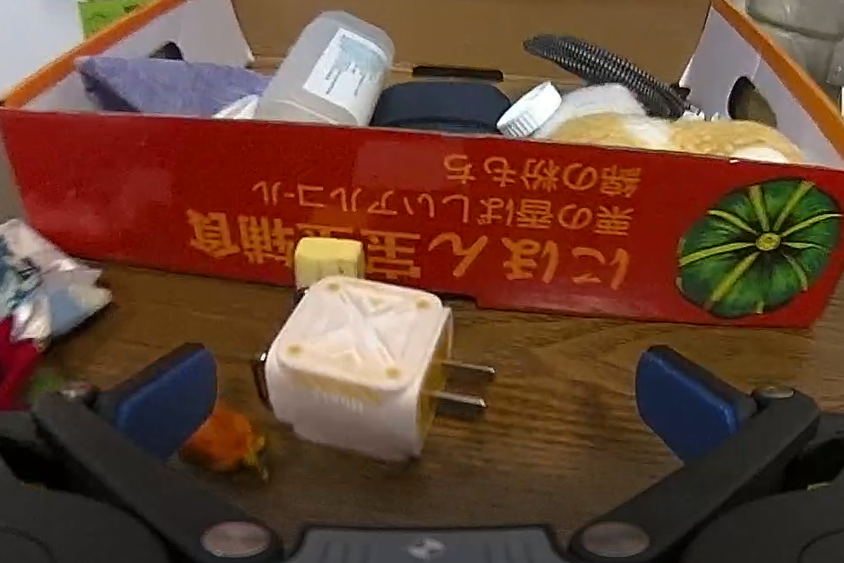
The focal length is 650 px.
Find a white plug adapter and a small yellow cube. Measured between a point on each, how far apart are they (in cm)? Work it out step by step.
White plug adapter: at (363, 370), depth ≈ 16.3 cm
Small yellow cube: at (328, 259), depth ≈ 20.4 cm
Offset across the image ≈ 2.9 cm
Depth offset = 20.4 − 16.3 = 4.1 cm
Straight-line distance = √(offset across the image² + depth offset²) = √(2.9² + 4.1²) = 5.0 cm
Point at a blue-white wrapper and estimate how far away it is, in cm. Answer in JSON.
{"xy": [24, 279], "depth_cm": 20.7}
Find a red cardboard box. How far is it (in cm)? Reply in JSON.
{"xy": [428, 218], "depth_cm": 20.7}
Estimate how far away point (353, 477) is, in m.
0.169
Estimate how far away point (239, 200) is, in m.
0.214
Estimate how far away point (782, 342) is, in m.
0.211
